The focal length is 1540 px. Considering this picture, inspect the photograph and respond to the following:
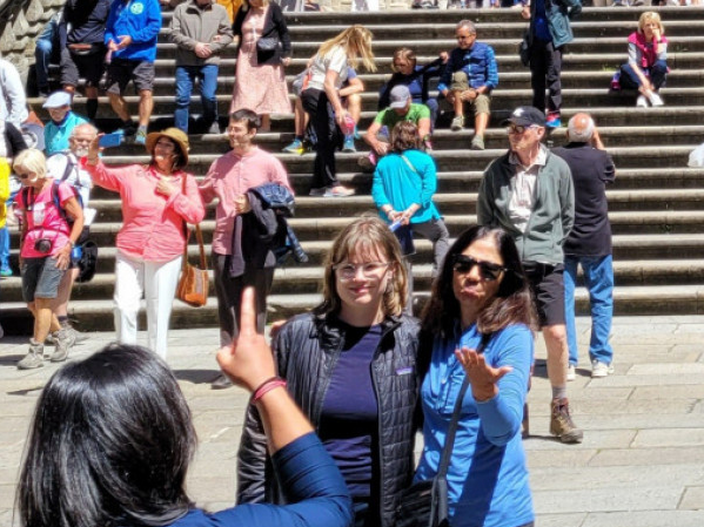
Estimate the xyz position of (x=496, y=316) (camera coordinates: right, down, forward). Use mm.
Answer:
(434, 159, 4619)

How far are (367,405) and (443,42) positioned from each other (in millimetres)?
14346

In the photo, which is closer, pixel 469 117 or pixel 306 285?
pixel 306 285

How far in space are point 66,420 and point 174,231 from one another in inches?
314

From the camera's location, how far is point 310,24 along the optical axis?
1952 cm

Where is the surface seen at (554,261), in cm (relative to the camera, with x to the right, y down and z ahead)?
(115, -1, 873)

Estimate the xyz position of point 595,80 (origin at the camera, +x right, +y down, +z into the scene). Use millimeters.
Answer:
(2755, -2076, 17408)

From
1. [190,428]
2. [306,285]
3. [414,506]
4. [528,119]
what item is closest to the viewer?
[190,428]

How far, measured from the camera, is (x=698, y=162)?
15.2 m

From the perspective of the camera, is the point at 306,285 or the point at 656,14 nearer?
the point at 306,285

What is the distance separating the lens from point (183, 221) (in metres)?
10.4

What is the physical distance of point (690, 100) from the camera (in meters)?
16.9

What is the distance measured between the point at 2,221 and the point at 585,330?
16.1 ft

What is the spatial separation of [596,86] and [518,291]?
13.1 m

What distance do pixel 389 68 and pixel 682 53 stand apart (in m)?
3.42

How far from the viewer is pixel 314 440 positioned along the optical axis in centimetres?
267

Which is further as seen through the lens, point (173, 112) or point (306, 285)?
point (173, 112)

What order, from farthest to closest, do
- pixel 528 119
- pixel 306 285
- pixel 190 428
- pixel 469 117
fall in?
pixel 469 117, pixel 306 285, pixel 528 119, pixel 190 428

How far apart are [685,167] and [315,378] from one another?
37.7 feet

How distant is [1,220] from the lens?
1290 centimetres

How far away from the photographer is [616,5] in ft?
69.7

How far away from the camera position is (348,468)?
174 inches

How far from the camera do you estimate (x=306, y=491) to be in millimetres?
2618
